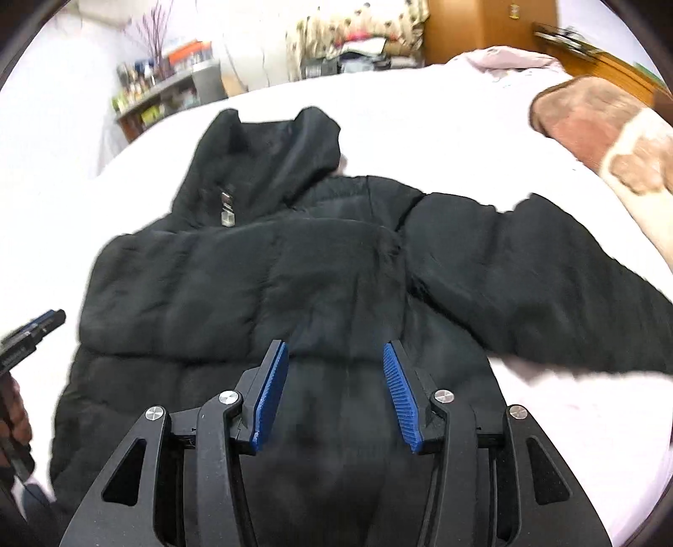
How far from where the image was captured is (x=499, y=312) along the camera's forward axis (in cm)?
15.5

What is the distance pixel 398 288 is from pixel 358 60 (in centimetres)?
156.9

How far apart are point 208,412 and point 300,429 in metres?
0.095

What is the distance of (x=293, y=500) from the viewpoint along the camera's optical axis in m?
0.111

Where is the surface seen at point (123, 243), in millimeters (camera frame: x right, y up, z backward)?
(-268, 49, -245)

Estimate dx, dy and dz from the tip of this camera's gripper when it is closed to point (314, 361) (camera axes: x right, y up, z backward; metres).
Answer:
(-0.015, -0.017, -0.040)

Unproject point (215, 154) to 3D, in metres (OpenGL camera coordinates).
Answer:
(-0.184, 0.200, -0.338)

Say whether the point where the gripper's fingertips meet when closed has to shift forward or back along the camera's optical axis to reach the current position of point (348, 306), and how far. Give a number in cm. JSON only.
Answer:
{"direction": "forward", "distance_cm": 5.6}

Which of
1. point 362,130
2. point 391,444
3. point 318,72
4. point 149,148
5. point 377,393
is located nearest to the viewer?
point 391,444

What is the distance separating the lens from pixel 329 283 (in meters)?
0.192

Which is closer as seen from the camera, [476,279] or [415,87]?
[476,279]

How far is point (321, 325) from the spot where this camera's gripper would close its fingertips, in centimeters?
5.4

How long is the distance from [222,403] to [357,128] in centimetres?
49.2

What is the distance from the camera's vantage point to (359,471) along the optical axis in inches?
4.74

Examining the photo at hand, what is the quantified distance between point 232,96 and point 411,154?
68.44 inches

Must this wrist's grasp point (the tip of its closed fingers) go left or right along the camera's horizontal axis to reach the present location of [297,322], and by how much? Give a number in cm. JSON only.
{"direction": "left", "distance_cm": 2.8}

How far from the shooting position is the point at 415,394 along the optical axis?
77 millimetres

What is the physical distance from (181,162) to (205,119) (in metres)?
0.374

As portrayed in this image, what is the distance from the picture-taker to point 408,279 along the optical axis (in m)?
0.196

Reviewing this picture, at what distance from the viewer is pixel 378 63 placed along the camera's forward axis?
3.528 feet

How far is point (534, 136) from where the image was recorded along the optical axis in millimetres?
366

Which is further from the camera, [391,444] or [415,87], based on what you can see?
[415,87]

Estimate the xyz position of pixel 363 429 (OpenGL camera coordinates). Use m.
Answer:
(0.017, -0.088, -0.138)

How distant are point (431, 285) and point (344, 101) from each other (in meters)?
0.610

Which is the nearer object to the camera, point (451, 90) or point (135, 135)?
point (451, 90)

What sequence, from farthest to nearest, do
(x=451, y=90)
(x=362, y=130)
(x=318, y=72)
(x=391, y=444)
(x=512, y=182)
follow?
(x=318, y=72)
(x=451, y=90)
(x=362, y=130)
(x=512, y=182)
(x=391, y=444)

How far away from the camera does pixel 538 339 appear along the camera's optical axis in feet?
0.460
